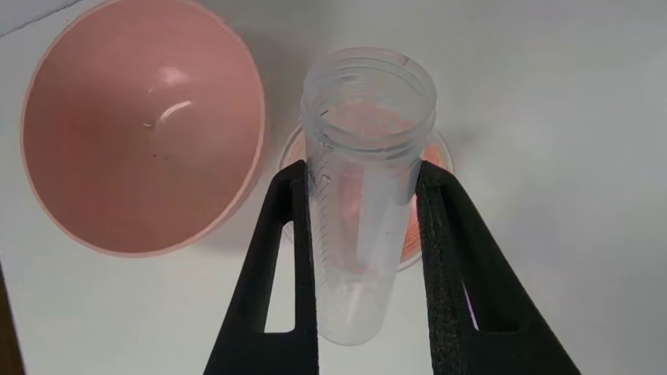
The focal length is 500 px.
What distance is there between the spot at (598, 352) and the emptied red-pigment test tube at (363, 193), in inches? 10
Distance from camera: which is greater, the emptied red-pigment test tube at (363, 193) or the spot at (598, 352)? spot at (598, 352)
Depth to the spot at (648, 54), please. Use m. 0.31
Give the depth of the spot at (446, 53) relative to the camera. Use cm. 33
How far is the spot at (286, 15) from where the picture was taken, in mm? 348
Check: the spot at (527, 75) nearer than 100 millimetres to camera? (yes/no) No
